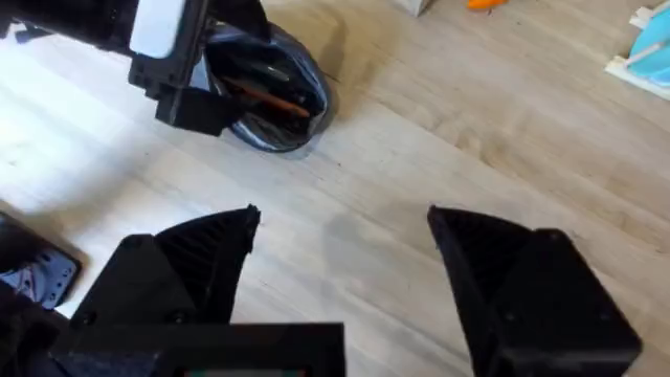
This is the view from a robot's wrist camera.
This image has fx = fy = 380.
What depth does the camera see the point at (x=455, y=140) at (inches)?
19.3 inches.
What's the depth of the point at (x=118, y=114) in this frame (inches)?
20.6 inches.
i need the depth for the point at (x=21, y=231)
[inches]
20.5 inches.
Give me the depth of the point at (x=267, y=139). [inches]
17.9 inches.
